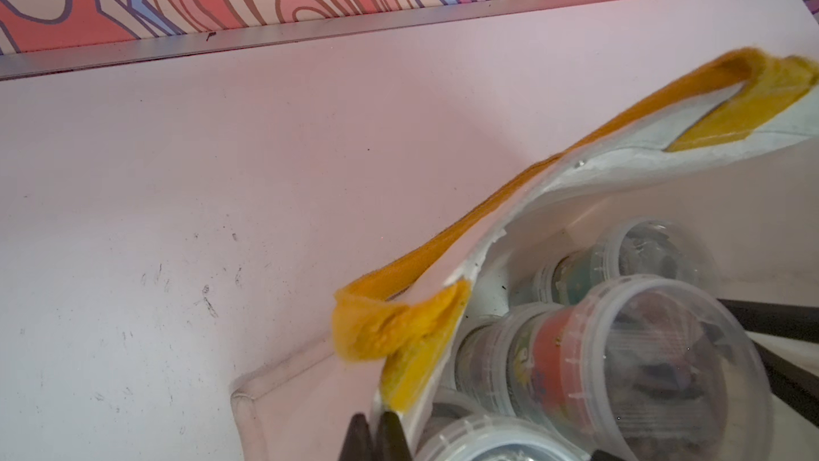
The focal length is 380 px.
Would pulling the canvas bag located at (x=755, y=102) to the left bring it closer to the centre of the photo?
yes
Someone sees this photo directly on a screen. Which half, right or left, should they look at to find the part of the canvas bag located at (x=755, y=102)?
right
